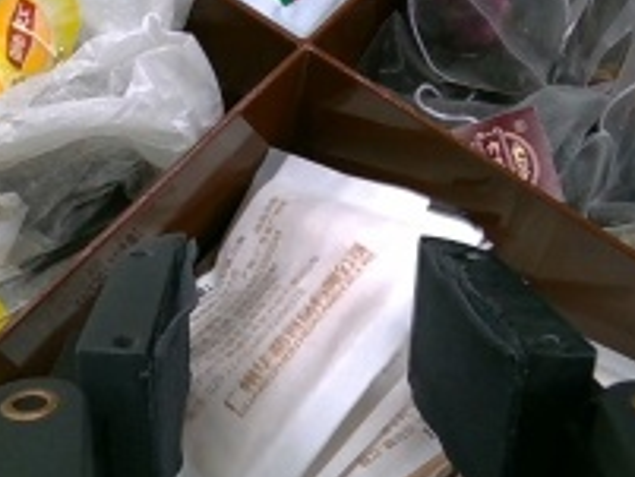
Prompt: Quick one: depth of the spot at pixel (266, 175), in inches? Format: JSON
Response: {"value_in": 5.5}

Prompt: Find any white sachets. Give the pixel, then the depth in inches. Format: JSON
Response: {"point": [317, 304], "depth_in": 4.9}

